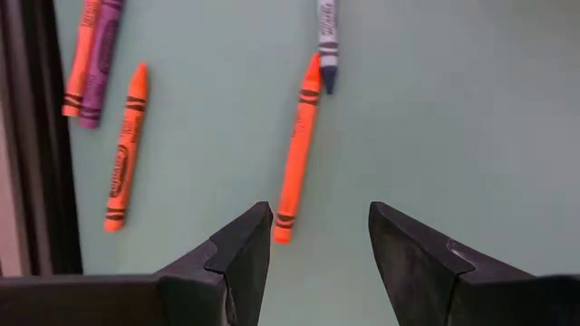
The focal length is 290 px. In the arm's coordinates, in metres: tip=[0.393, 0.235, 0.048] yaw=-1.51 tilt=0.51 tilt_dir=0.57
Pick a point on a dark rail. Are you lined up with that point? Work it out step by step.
Dark rail: at (36, 136)
Spot straight below the gripper: (331, 211)
Gap right in the picture ≈ -0.144 m
Gap up in the picture ≈ 0.037 m
Picture right, in the arm's axes = (cos(yaw), sin(yaw)) = (cos(-1.51), sin(-1.51)) = (0.061, -0.998)
Picture up, in the arm's axes = (-sin(yaw), cos(yaw)) = (0.998, 0.061)
Move = gap right · picture right + gap up · picture up = -0.144 · (0.061, -0.998) + 0.037 · (0.998, 0.061) = (0.028, 0.146) m
Goal = tip + move = (0.393, 0.235) + (0.028, 0.146) = (0.421, 0.381) m
Length of the move = √(0.028² + 0.146²) = 0.149 m
Lined up (within 0.02 m)? 0.149 ≥ 0.02, so no
